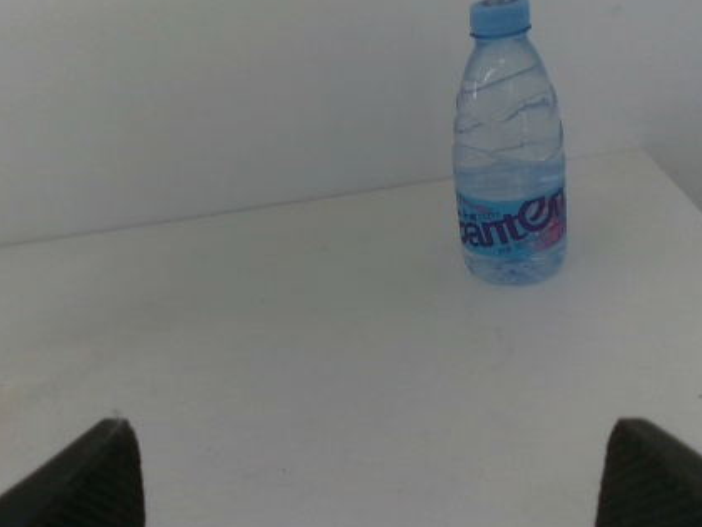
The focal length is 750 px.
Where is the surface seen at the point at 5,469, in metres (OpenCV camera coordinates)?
(-0.180, 0.108, 0.388)

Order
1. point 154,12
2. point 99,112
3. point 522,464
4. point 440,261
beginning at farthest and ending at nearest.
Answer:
point 99,112 → point 154,12 → point 440,261 → point 522,464

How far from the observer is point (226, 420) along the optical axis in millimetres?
394

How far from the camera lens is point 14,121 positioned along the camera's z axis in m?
0.594

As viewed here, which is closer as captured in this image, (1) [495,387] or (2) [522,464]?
(2) [522,464]

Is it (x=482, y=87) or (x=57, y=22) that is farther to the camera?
(x=57, y=22)

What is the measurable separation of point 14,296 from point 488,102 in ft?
1.224

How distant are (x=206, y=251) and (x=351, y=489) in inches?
11.34

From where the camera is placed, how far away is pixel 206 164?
2.020ft

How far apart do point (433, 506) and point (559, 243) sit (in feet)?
0.674

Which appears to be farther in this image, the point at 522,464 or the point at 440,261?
the point at 440,261

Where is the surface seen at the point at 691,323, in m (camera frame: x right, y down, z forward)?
(0.181, 0.032, 0.413)

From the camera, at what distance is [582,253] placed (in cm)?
49.6

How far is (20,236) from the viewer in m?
0.643

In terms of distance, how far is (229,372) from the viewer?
1.419ft

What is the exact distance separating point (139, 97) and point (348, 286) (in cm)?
23.5

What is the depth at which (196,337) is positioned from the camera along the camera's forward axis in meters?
0.472

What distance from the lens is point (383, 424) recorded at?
1.231ft

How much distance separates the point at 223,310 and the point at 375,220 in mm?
153

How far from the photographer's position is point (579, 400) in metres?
0.371

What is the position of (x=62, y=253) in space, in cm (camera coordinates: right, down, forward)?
(-23.8, -0.8, 61.6)

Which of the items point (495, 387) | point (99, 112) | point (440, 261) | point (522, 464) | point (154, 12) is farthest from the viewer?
point (99, 112)

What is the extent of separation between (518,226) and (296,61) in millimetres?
232
